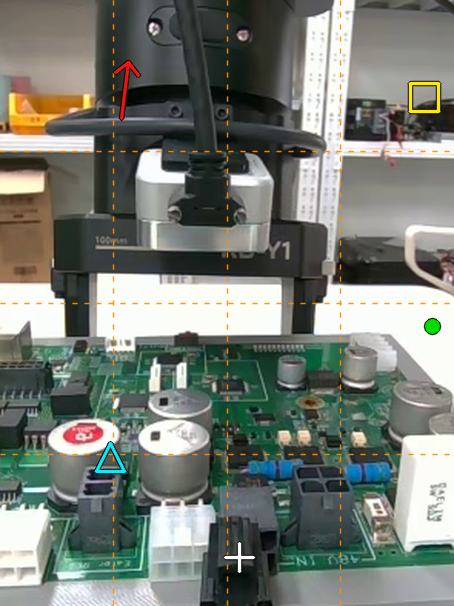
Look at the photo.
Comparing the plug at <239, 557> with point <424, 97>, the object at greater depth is point <424, 97>.
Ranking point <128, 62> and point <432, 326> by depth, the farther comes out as point <432, 326>.
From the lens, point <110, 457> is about 15.2 centimeters away.
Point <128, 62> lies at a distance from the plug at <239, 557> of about 21.5 centimeters.
